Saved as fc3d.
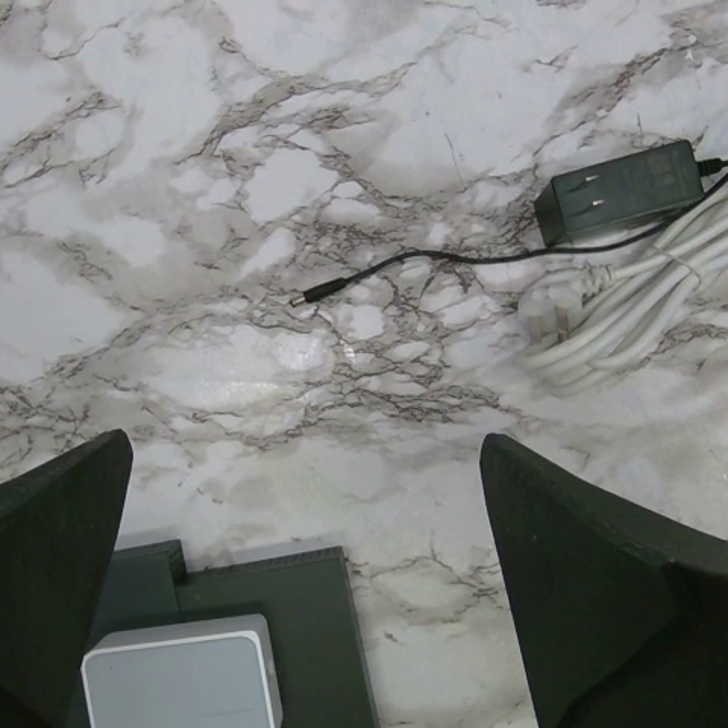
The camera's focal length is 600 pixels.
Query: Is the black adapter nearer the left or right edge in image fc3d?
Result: right
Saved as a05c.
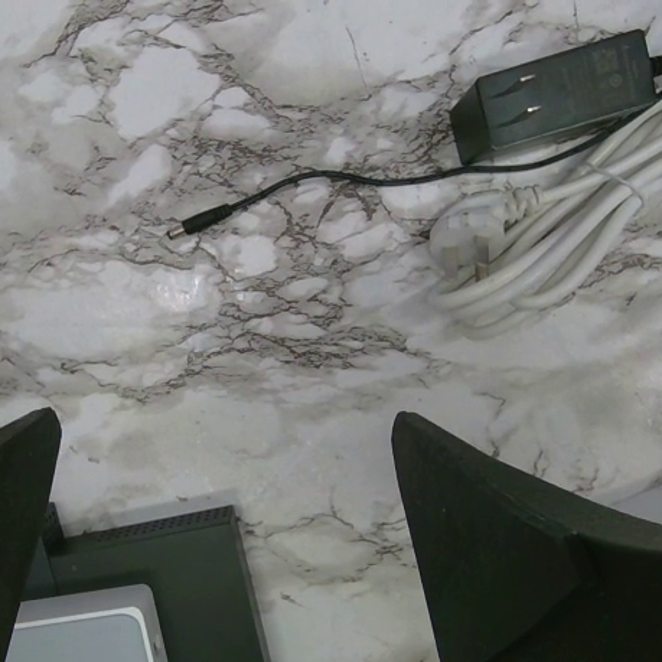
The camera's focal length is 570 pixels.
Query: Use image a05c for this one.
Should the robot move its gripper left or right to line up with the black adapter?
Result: right
